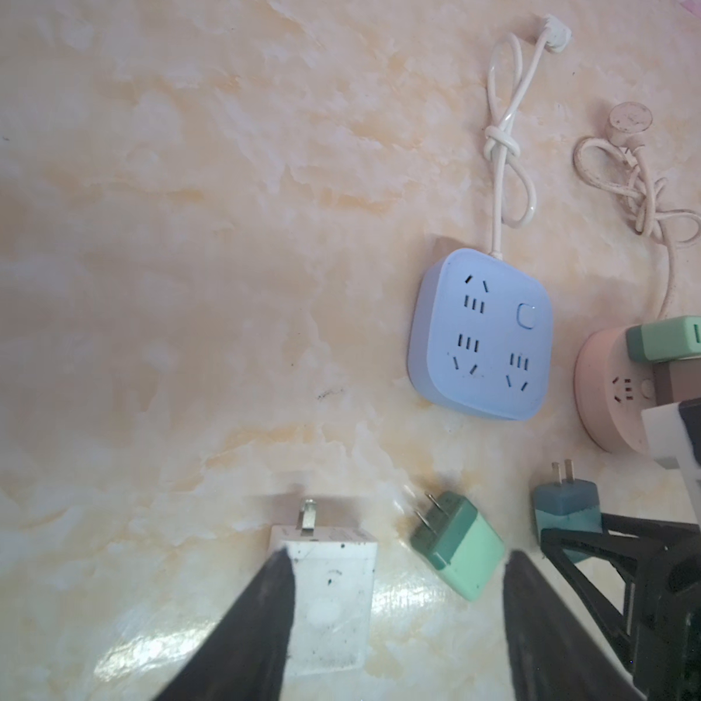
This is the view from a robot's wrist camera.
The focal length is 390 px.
[request] If you rotated the image a half turn, which side of the pink strip would the white plug be on, right or left?
[reply] right
[request] Which wording, farther from or closer to, turns 'the white plug is ___ the lens than the pink strip' into an incorrect statement?
[reply] farther from
[request] Which half of the photo would a careless crop have to discard to lose the pink strip, left or right?
[reply] right
